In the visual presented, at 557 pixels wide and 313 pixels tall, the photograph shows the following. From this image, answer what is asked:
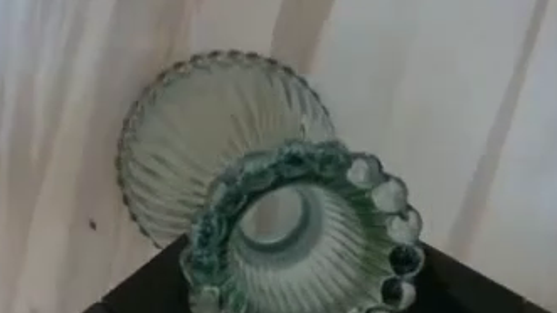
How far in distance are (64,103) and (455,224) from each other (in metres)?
0.133

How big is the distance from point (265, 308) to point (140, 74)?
99 mm

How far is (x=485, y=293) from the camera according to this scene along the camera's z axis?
3.08 inches

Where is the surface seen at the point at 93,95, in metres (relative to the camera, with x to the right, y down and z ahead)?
(-0.054, -0.018, 0.157)

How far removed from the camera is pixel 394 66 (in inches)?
7.04

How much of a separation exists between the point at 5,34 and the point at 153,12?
0.042 metres

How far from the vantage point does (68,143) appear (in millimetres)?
157

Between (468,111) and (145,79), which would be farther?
(468,111)

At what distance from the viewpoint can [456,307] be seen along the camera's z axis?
75 mm

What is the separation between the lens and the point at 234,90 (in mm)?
155

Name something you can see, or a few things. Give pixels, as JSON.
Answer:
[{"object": "greenish glass candle stick holder", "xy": [298, 221]}]

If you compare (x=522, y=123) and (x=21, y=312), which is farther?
(x=522, y=123)

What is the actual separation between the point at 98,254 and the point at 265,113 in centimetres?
6.6

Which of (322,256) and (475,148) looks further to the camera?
(475,148)

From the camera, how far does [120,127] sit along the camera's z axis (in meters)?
0.160

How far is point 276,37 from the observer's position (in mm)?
169

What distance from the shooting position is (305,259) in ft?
0.296

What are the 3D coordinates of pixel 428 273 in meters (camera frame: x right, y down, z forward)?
(0.023, 0.018, 0.086)
